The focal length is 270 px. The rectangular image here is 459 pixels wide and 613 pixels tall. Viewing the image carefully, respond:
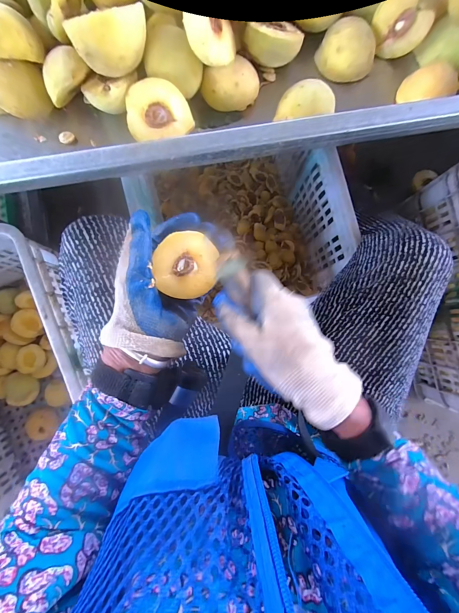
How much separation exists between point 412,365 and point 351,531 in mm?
271

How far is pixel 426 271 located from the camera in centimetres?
33.3

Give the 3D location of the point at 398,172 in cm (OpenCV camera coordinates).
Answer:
(49.0, -38.8, 79.2)

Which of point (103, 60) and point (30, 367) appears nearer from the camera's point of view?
point (103, 60)

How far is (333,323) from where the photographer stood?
1.212 feet

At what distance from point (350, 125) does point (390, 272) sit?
17.7cm

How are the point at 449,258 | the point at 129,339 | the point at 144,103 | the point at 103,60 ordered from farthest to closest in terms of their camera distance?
the point at 449,258
the point at 144,103
the point at 103,60
the point at 129,339

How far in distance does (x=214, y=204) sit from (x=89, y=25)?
458mm

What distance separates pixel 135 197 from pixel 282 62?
0.275m

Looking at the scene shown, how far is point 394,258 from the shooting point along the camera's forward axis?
1.158ft

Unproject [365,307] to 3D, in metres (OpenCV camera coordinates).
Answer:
(0.176, 0.002, 0.355)

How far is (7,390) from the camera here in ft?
2.155

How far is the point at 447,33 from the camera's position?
0.316m

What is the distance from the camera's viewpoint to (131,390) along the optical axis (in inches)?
9.39

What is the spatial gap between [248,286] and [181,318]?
0.265 feet

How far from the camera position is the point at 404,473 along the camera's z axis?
0.210m

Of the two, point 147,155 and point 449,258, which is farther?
point 449,258

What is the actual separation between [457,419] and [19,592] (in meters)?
0.896

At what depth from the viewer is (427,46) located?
1.095ft

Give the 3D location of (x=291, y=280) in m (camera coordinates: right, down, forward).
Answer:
(0.146, -0.061, 0.645)

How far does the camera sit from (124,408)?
0.780ft

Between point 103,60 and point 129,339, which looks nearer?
point 129,339

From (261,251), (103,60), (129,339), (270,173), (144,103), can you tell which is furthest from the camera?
(270,173)
